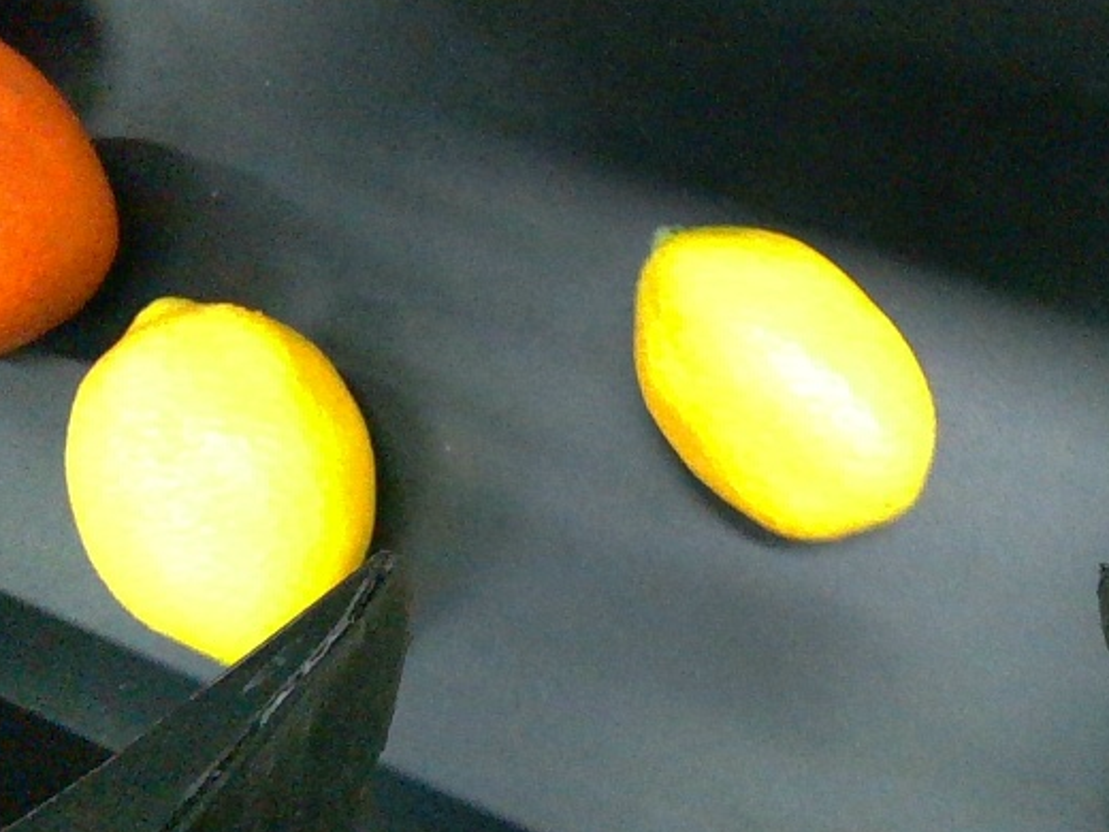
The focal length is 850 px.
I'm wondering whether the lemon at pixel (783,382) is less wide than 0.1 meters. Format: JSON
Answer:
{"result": true}
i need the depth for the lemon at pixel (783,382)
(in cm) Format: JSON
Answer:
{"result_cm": 18.7}
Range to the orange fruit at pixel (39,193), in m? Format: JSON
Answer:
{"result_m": 0.221}
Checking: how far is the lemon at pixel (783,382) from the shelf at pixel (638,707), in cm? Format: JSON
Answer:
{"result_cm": 10.4}
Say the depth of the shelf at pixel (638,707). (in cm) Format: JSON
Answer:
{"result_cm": 23.1}
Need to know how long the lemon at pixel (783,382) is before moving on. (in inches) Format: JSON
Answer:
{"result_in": 3.3}
